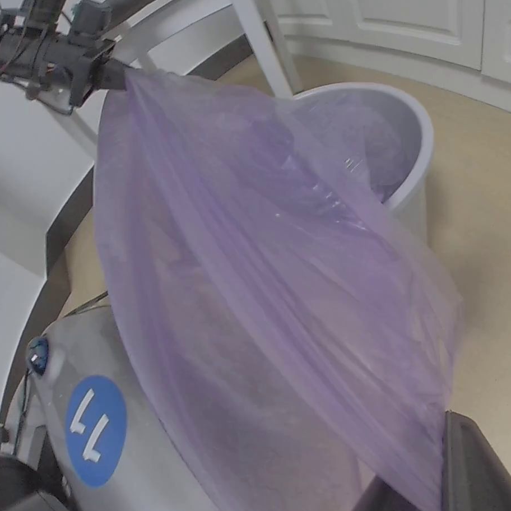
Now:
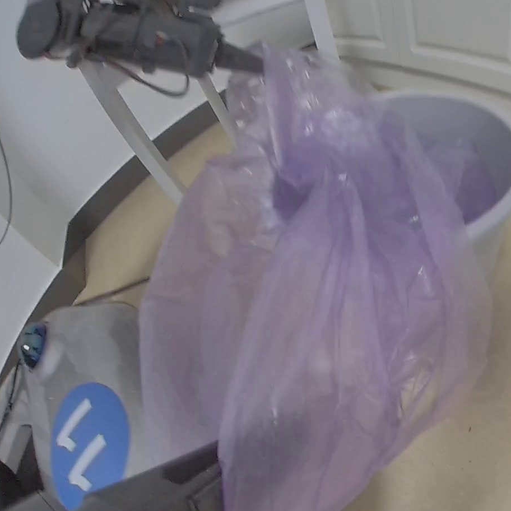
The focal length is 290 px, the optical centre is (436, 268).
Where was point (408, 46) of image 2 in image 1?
[354, 23]
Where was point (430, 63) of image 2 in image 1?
[376, 38]
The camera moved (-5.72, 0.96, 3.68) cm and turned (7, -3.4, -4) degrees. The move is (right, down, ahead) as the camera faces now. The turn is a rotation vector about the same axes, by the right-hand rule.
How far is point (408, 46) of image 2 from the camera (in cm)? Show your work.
Match in image 1: (354, 23)
Lens distortion: too large to triangulate
Depth by eye ≈ 63.5 cm
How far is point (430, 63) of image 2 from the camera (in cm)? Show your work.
Match in image 1: (376, 38)
Lens distortion: too large to triangulate
Depth by eye ≈ 64.1 cm
